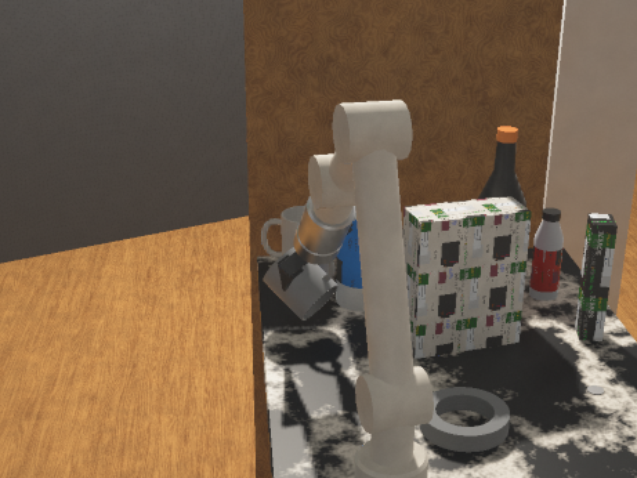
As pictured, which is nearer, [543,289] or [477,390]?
[477,390]

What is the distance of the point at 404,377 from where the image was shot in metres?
1.101

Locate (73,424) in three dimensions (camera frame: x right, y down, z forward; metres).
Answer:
(-0.666, 0.510, 2.812)

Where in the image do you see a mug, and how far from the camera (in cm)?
(304, 288), 146.4 cm

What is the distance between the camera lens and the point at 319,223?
4.205ft

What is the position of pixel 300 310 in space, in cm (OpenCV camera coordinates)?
(-2.6, 10.4, 147.2)

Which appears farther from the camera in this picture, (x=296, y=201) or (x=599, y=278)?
(x=296, y=201)

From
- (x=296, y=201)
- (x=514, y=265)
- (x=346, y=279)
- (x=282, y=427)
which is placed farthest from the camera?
(x=296, y=201)

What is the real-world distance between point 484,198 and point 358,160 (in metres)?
0.441

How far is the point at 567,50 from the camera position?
2.773 m

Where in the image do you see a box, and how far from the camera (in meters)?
(596, 276), 1.437 meters

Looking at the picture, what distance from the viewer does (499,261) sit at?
55.47 inches

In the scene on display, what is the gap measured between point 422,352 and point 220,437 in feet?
4.694

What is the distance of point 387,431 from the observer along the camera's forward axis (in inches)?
43.86

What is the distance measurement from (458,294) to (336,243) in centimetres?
20.6

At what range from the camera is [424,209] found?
1.396 metres

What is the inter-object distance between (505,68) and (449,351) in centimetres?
65.5

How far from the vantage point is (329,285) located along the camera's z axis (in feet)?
4.833

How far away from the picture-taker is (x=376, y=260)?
3.579ft
